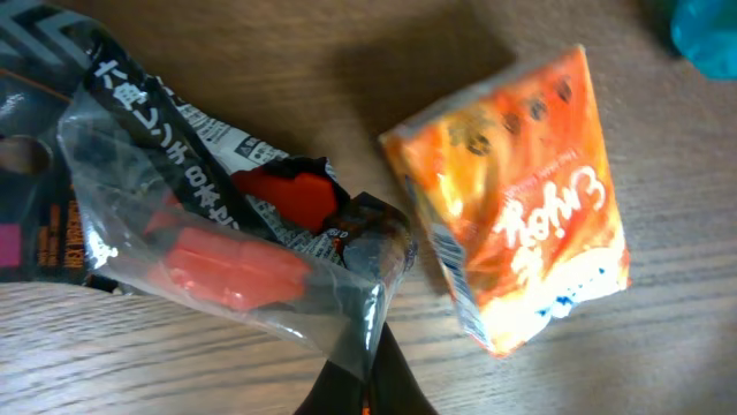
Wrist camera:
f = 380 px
Input: Tell me the distance between the camera and the spot at pixel column 479, row 211.
Output: approx. 94 millimeters
Input: Give me the depth of the spot at pixel column 521, row 156.
Output: approx. 91 millimeters
Input: How far away from the viewer does the spot at pixel column 542, row 144 sit?
Output: approx. 92 millimeters
Input: What's the camera depth reading for the spot at pixel column 169, row 61?
Output: approx. 102 millimeters
Input: Range to the spot at pixel column 188, row 190?
Output: approx. 81 millimeters
Input: what's the real distance the spot at pixel column 461, row 261 to the spot at pixel column 479, row 211
Output: approx. 17 millimeters
Input: What's the distance to the spot at pixel column 590, row 85 from the camera position?
Output: approx. 94 millimeters
